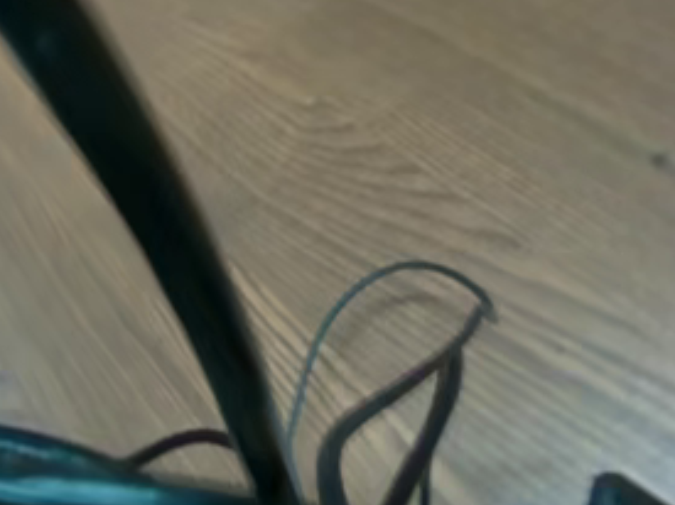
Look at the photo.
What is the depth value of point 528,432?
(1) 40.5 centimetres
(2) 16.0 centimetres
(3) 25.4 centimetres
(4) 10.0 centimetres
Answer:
1
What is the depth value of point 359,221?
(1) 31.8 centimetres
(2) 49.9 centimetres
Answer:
2
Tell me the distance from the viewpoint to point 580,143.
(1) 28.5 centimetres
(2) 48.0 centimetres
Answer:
2
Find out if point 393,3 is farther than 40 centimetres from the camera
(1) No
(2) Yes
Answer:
2
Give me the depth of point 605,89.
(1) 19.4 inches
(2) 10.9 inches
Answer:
1
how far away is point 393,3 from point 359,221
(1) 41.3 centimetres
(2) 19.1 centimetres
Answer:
2
